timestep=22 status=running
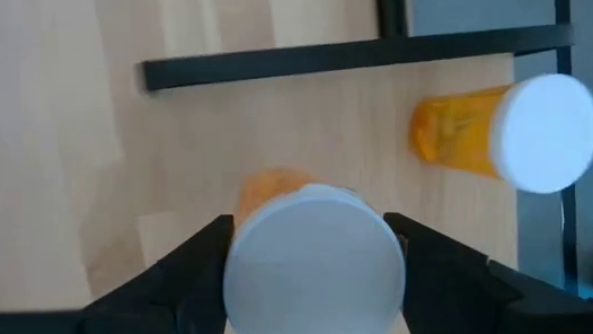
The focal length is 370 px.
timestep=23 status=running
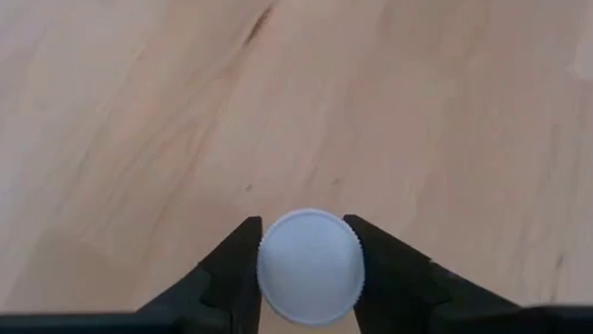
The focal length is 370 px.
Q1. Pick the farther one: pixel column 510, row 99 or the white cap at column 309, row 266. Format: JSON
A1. {"result": "pixel column 510, row 99"}

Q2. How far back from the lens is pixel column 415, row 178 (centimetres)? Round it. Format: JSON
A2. {"result_cm": 17}

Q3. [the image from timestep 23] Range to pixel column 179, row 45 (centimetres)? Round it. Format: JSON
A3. {"result_cm": 17}

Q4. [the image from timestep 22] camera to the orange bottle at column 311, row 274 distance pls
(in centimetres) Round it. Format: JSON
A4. {"result_cm": 8}

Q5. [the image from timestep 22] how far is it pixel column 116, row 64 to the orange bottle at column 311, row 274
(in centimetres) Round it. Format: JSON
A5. {"result_cm": 27}

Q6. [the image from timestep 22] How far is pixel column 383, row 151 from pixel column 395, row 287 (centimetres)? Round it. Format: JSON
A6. {"result_cm": 12}

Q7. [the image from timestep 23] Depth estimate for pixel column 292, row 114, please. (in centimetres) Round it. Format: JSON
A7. {"result_cm": 17}

